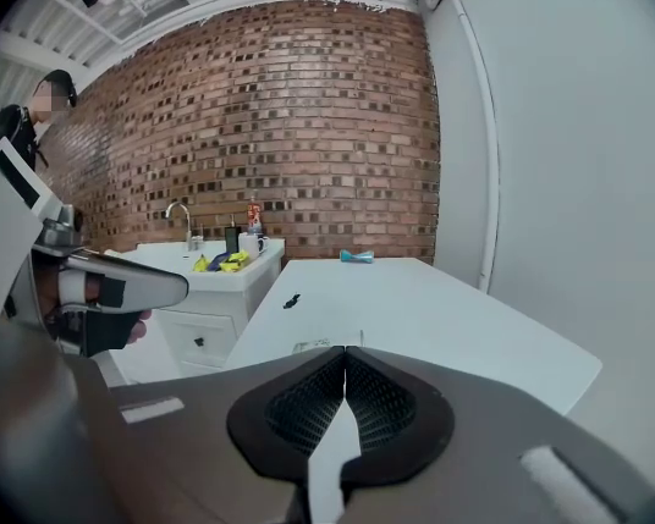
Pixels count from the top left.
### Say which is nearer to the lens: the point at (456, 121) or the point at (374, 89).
the point at (456, 121)

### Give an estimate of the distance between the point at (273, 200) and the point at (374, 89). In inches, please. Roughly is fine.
32 in

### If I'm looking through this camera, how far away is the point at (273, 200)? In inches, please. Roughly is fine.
36 in

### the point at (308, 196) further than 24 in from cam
yes

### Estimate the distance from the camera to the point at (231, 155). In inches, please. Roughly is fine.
33 in

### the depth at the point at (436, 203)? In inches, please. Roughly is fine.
36 in

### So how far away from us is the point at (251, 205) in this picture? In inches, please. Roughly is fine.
33 in

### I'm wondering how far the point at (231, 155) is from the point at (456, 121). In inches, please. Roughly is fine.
46 in

